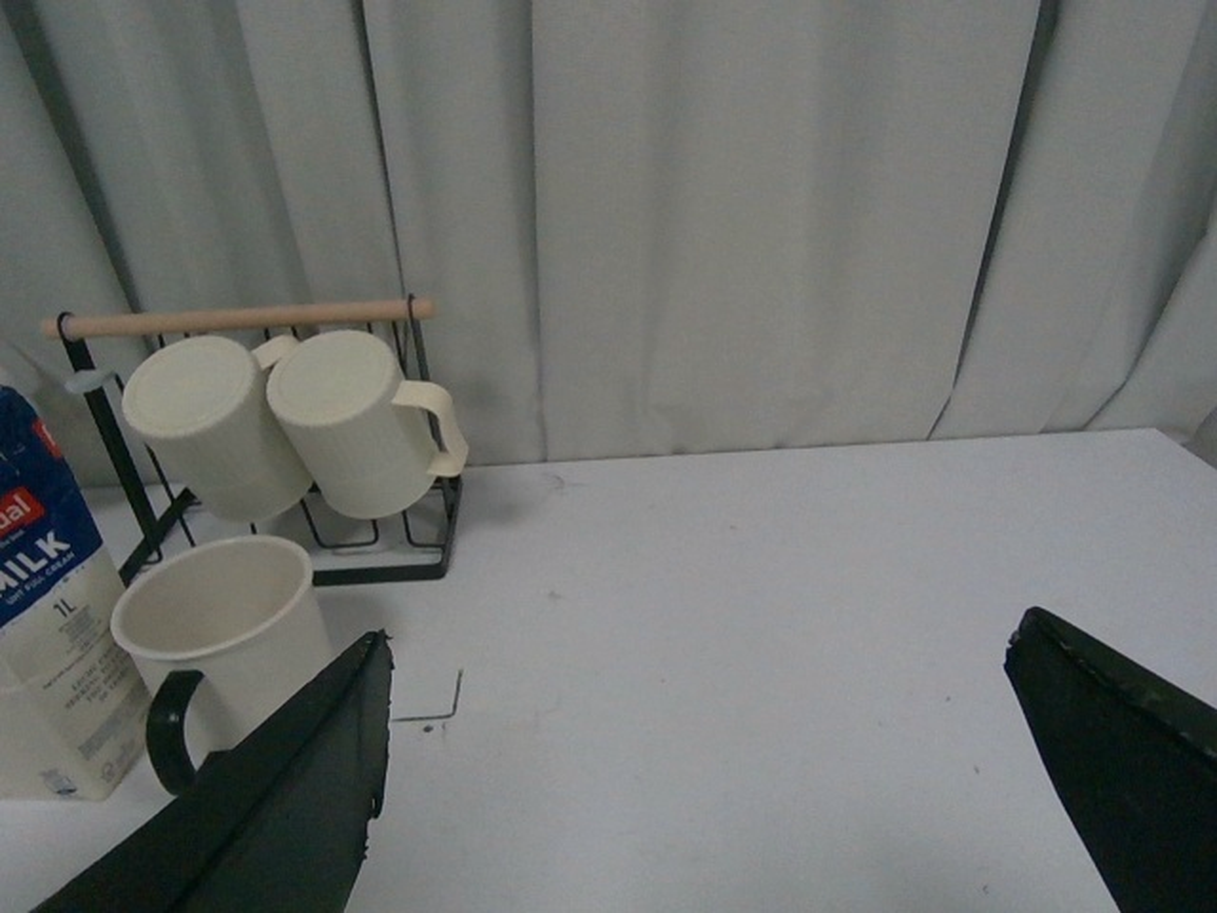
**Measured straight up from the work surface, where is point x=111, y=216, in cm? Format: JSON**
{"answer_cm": 22.6}

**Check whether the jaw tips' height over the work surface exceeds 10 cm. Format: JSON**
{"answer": true}

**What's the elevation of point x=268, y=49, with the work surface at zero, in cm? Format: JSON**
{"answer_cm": 32.2}

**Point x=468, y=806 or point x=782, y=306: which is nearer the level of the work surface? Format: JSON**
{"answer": "point x=468, y=806"}

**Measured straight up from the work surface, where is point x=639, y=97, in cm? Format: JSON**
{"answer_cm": 28.9}

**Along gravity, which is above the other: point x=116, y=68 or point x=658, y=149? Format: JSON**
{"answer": "point x=116, y=68"}

